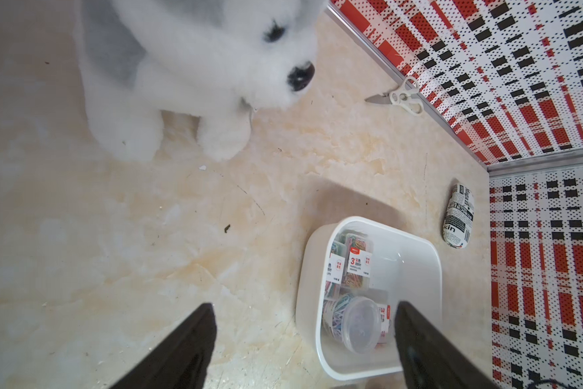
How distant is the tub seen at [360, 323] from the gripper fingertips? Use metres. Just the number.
0.214
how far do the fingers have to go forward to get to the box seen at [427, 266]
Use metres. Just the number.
0.214
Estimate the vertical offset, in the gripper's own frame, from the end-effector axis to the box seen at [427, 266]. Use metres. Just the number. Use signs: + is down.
0.189
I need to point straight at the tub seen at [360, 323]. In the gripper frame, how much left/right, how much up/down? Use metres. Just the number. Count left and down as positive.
(-0.068, 0.171)
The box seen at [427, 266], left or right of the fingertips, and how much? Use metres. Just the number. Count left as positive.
-0.204
